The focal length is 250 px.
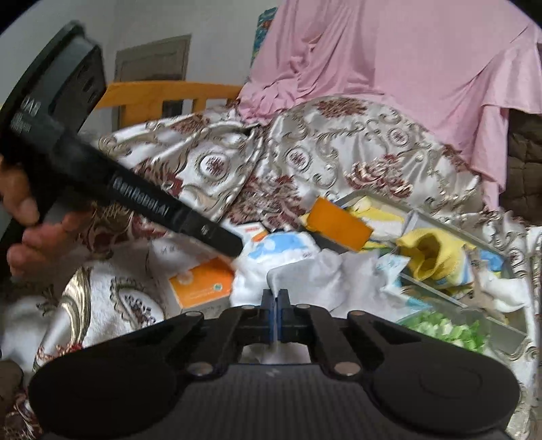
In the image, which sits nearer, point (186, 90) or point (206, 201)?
point (206, 201)

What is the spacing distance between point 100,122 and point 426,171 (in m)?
2.437

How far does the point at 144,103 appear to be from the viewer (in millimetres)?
508

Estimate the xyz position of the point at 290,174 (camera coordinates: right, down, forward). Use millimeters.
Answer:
(33, -127, 506)

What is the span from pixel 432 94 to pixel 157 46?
1740 mm

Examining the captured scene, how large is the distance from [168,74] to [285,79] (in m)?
0.950

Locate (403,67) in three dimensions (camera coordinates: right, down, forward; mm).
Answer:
(528, -689, 753)

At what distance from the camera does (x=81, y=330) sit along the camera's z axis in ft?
0.400

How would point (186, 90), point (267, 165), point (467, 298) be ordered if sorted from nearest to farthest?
point (467, 298) < point (267, 165) < point (186, 90)

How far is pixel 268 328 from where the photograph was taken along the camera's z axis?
9.1cm

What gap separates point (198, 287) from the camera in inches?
7.61

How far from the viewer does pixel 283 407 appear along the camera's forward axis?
0.043 metres

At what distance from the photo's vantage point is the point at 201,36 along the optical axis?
1.123 m

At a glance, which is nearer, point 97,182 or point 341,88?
point 97,182

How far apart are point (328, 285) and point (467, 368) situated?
167mm

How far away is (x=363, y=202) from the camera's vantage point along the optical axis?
49.8 centimetres

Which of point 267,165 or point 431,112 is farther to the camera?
point 431,112

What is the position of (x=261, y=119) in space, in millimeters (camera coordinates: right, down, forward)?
(-40, -366, 735)

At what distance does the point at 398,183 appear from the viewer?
539 mm

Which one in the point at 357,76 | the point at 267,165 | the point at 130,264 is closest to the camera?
the point at 130,264

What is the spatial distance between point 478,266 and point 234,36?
4.877 ft

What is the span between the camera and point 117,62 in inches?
57.41

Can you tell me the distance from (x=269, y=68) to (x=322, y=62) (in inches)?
10.03
